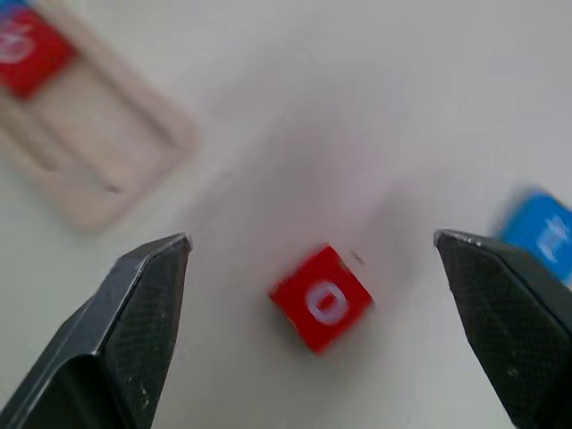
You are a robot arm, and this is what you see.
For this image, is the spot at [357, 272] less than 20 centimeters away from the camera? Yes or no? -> yes
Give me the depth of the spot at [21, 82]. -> roughly 14.4 centimeters
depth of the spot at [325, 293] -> roughly 12.5 centimeters
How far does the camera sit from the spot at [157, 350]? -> roughly 7.4 centimeters
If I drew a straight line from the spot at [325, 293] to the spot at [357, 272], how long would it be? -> roughly 1.5 centimeters
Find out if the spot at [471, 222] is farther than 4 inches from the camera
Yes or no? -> yes
